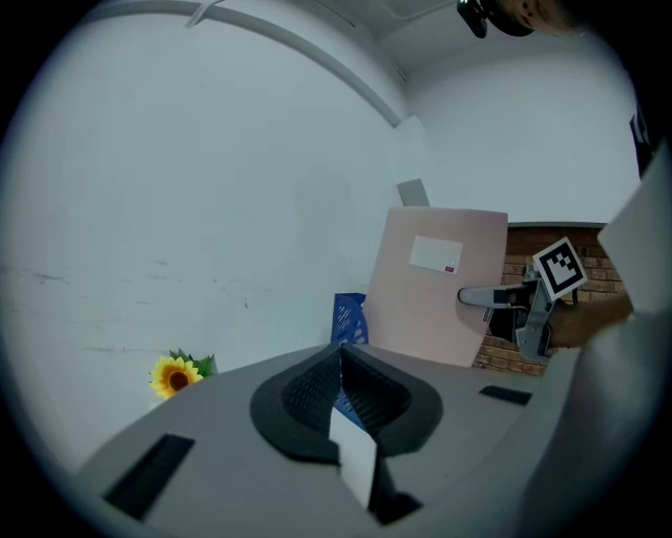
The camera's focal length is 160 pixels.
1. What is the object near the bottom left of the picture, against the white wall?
A sunflower
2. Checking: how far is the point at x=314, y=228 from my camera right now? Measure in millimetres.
475
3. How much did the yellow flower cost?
The photo can't show what the flower cost, so I can't tell.
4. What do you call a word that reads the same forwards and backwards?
It is called a palindrome.
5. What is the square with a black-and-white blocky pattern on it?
It is a fiducial marker, a printed tag that cameras can recognise.
